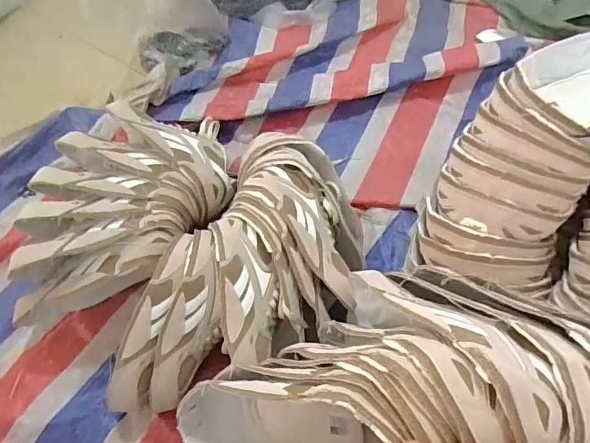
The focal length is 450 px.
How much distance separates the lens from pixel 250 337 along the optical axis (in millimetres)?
579

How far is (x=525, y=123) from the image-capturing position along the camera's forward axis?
58.7 centimetres

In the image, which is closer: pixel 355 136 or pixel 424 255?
pixel 424 255

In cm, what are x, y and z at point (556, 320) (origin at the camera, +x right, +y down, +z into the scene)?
(23.1, 8.8, 42.5)

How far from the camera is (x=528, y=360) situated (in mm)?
403

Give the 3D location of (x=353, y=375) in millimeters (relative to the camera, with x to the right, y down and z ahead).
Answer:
(54, 143, 426)

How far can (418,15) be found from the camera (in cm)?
109.8

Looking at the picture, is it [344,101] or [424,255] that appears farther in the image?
[344,101]

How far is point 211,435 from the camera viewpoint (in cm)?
51.0

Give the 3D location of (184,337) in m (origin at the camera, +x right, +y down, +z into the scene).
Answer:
(-0.146, 0.152, 0.582)

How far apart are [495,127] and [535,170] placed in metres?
0.07

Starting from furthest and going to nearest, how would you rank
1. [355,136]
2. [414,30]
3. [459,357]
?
[414,30]
[355,136]
[459,357]

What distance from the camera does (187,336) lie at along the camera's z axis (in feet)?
1.91

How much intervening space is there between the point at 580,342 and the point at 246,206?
1.343ft

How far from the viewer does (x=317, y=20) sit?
1051 millimetres

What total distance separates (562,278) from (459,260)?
133mm

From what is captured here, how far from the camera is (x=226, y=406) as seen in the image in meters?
0.51

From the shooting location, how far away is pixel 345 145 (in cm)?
90.5

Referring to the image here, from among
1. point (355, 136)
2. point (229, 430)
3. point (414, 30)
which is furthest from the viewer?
point (414, 30)

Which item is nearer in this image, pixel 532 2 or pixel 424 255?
pixel 424 255

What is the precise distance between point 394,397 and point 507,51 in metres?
0.85

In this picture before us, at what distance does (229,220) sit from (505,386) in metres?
0.39

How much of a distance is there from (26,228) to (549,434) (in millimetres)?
643
